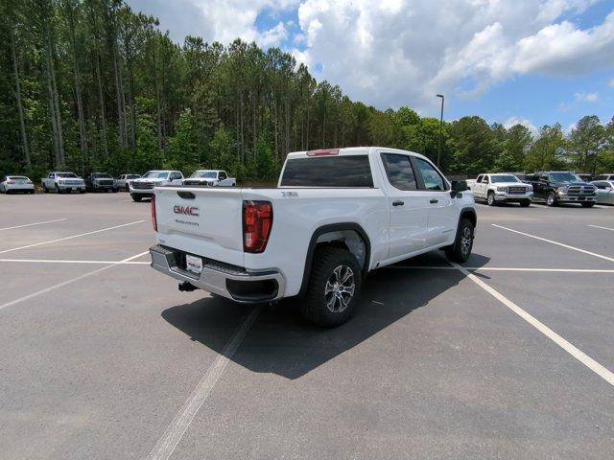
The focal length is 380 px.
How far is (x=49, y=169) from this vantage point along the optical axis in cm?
3856

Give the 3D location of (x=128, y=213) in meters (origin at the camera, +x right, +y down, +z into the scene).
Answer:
(-7.45, -0.70, 15.64)

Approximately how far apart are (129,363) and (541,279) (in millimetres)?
5940

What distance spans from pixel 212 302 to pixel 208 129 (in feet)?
160

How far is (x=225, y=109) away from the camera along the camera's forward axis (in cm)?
5650

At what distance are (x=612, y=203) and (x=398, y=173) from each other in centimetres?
2350

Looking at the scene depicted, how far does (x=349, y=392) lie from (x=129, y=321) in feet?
8.88

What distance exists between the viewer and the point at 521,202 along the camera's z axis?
20.7 meters

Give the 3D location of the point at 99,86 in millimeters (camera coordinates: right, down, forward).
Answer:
(-23629, -16317, 42750)

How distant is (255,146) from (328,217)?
1955 inches

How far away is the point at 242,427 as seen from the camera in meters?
2.48

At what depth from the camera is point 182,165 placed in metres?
42.8

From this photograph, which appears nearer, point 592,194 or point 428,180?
point 428,180

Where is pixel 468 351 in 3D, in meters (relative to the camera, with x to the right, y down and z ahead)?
(1.53, 1.15, 3.55)

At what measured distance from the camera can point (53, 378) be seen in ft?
10.1

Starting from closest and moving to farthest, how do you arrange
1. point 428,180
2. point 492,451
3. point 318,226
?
point 492,451, point 318,226, point 428,180

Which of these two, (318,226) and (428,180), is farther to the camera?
(428,180)

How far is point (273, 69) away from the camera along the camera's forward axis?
2005 inches

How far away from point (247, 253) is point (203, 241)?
2.33ft

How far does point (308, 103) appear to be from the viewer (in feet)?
193

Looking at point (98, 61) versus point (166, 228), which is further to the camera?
point (98, 61)

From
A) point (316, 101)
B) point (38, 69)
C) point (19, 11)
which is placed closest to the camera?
point (19, 11)

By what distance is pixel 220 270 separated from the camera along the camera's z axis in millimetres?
3357
